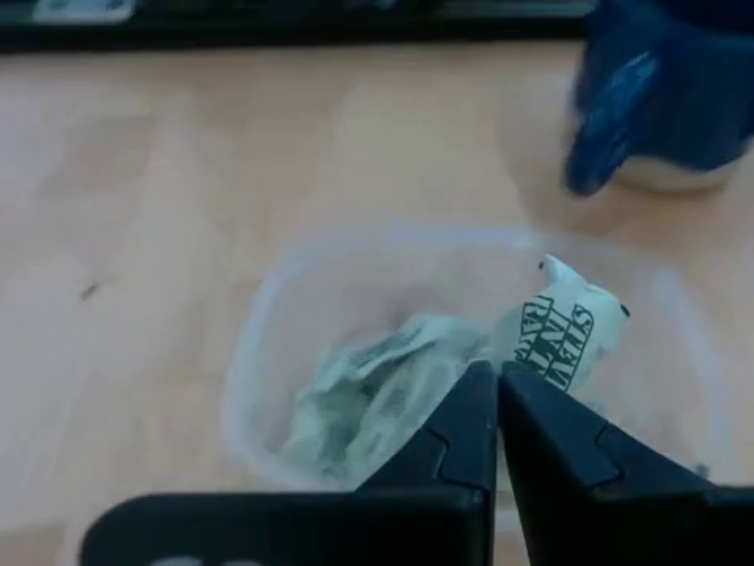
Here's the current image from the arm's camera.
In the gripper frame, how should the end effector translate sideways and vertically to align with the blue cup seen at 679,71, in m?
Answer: 0.082 meters to the right / 0.068 meters up
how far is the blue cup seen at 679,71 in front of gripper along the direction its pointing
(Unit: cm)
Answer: 12.3 centimeters
